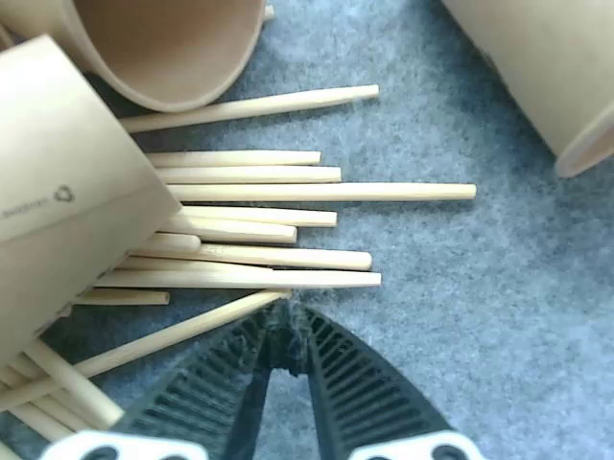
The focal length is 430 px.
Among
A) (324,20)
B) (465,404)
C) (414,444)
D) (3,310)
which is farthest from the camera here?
(324,20)

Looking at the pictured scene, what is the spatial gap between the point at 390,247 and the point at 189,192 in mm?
68

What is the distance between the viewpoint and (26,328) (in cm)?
10.2

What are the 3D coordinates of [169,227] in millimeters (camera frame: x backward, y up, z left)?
(-138, 1, 47)

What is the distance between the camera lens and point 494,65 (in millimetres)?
120

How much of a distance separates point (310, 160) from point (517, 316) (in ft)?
0.26

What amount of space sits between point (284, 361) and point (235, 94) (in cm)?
9.4

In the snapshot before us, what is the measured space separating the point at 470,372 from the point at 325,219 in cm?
6.3

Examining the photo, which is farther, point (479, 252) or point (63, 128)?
point (479, 252)

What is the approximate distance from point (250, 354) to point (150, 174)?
1.86 inches

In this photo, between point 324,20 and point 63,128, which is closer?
point 63,128

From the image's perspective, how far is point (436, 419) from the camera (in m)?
0.08

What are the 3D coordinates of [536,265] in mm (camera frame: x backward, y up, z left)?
(-132, -11, -67)

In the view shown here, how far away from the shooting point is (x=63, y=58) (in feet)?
0.30

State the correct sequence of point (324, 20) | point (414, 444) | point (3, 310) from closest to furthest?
point (414, 444)
point (3, 310)
point (324, 20)

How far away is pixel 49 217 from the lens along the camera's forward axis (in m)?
0.09

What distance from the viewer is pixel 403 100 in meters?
0.15

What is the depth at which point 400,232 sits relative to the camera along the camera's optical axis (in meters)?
0.14

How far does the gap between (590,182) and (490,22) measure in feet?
0.20

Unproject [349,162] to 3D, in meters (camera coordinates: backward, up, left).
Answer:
(-0.144, 0.023, -0.010)

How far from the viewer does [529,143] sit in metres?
0.14

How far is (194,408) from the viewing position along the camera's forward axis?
0.272 feet

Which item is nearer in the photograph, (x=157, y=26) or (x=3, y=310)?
(x=3, y=310)
